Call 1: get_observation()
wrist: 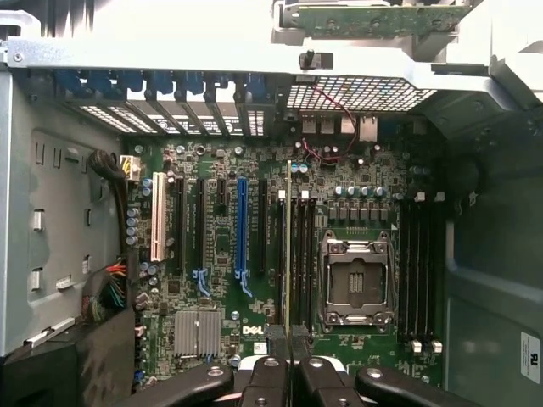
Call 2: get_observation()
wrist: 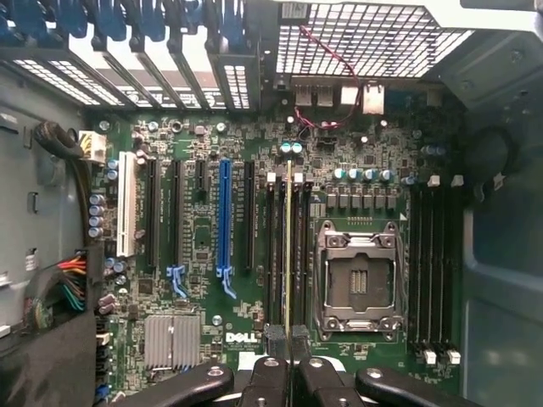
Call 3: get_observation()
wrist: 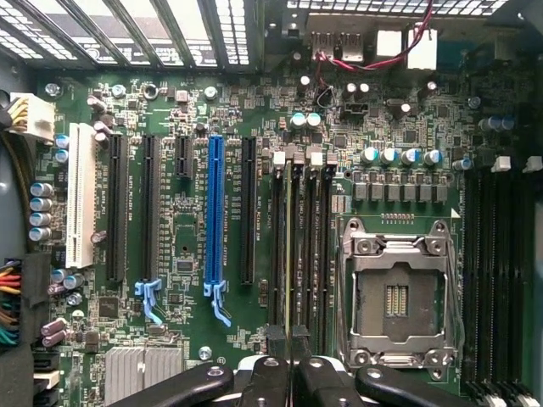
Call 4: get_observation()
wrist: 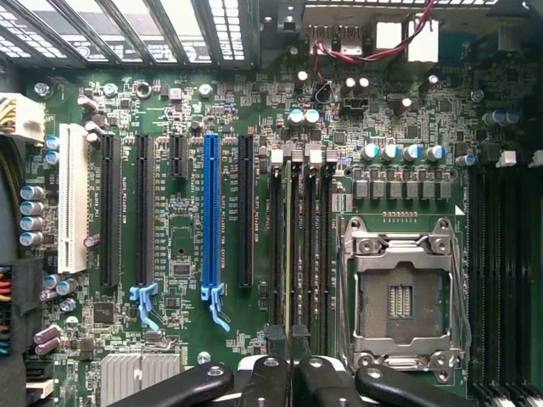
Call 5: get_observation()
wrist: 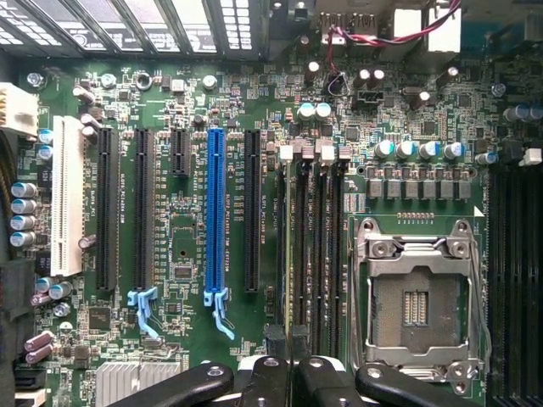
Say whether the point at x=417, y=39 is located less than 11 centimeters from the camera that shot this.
No.
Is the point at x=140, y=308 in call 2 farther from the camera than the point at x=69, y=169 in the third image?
Yes.
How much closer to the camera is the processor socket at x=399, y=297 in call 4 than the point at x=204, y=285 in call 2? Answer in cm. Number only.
8.1
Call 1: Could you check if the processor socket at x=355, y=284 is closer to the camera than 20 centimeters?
No.
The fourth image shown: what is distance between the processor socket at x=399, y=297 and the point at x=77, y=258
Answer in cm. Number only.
19.4
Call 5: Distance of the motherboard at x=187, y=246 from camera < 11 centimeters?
No.
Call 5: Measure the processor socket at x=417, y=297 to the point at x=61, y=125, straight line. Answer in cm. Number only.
22.0
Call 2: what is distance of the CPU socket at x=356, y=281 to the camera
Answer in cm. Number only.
28.8
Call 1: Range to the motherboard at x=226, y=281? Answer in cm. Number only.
33.7
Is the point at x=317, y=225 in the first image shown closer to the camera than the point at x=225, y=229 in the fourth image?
No.
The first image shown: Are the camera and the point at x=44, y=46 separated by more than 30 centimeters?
No.
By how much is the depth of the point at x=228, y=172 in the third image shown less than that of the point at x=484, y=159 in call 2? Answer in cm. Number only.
5.2
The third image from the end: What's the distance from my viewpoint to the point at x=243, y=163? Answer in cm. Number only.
20.6
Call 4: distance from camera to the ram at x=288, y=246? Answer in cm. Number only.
20.3
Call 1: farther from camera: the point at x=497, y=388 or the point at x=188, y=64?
point at x=497, y=388
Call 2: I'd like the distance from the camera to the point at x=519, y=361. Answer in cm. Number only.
22.7
